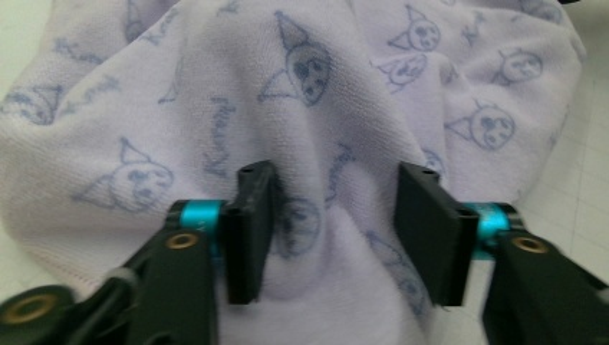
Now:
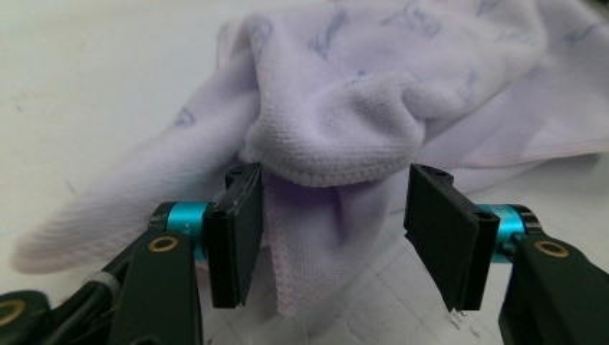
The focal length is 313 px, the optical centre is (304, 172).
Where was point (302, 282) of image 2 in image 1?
hidden
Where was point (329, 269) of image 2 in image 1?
hidden
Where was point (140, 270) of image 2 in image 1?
on the gripper
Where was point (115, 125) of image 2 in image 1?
out of view
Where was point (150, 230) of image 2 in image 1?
on the gripper
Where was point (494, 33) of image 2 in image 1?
out of view
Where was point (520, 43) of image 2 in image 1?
out of view
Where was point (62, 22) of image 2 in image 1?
out of view
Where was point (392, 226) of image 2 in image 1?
hidden
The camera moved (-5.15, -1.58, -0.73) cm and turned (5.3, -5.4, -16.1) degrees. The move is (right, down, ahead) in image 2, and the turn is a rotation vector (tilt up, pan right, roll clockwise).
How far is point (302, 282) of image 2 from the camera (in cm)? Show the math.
Match in image 1: hidden, so can't triangulate
Depth ≈ 10.0 cm
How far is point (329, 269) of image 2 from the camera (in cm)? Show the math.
Match in image 1: hidden, so can't triangulate
Depth ≈ 10.7 cm
